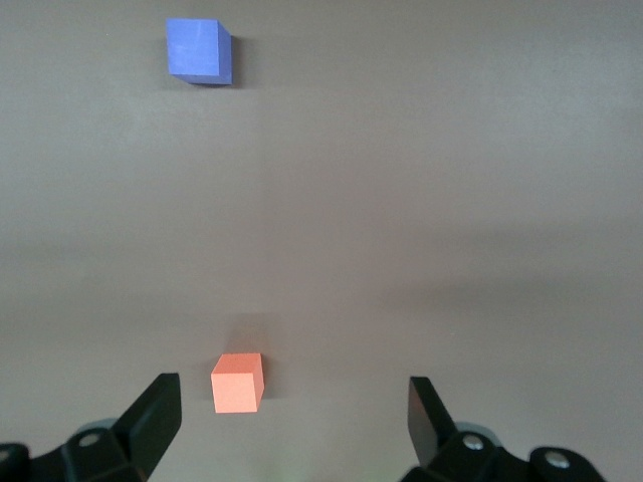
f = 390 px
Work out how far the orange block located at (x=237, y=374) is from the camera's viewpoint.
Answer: About 0.544 m.
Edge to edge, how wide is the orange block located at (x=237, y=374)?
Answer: About 0.076 m.
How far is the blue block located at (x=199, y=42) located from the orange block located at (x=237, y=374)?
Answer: About 0.428 m.
